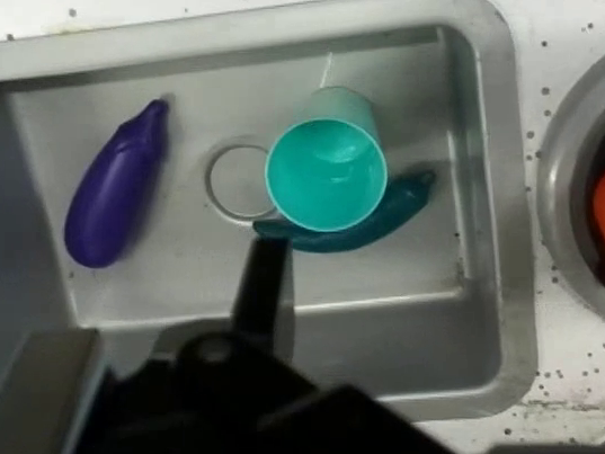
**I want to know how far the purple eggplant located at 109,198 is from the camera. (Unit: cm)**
39.1 centimeters

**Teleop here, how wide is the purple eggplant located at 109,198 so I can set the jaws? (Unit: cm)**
3.2 centimeters

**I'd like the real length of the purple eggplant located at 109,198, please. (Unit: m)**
0.088 meters

